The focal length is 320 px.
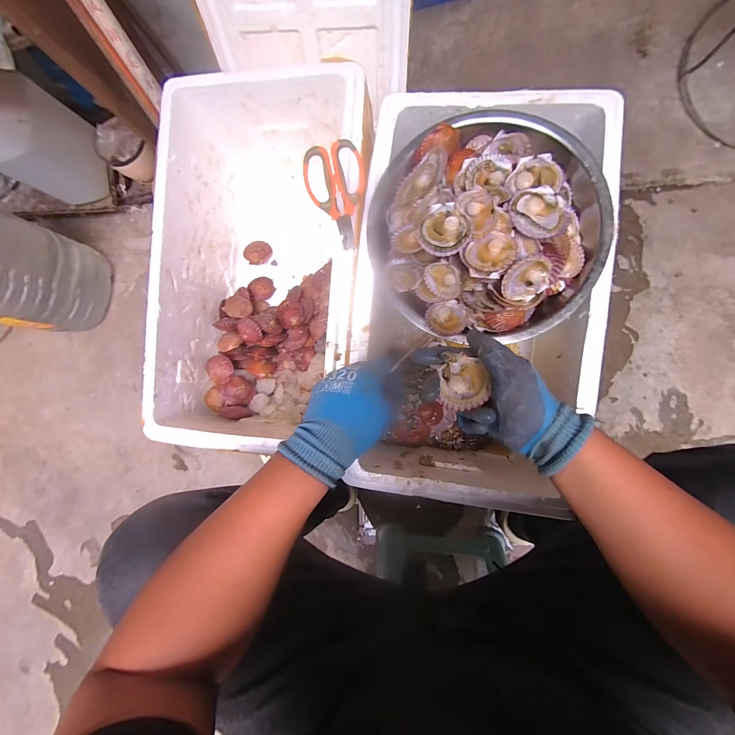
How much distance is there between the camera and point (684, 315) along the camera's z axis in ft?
2.376

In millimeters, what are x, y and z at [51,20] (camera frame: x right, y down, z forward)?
(-503, -552, 504)

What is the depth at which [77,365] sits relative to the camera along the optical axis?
0.953 m

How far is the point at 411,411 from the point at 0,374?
1.310m

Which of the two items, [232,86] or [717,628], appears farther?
[232,86]

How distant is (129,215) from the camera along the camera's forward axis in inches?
35.51

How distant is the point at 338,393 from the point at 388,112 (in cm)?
51.6

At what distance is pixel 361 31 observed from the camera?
2.031ft

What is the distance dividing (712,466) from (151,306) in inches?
32.77

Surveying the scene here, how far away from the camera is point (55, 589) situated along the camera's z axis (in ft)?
3.101

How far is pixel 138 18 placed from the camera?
0.695 metres

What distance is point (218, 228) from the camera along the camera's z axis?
0.741 m

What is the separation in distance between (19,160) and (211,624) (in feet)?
3.388

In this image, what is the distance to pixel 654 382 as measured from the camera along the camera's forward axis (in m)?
0.731

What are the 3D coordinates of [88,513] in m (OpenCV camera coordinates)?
(-0.816, 0.428, 0.926)

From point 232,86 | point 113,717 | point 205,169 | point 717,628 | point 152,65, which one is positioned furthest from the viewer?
point 152,65

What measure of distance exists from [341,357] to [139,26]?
88.4 centimetres

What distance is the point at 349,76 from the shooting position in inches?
20.65

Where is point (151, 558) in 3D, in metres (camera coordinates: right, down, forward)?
(-0.216, 0.190, 0.316)

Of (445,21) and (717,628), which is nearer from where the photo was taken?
(717,628)

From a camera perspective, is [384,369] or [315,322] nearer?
[384,369]

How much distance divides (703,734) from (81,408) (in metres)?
1.360

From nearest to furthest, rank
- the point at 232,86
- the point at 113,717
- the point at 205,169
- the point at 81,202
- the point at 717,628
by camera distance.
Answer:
the point at 113,717
the point at 717,628
the point at 232,86
the point at 205,169
the point at 81,202
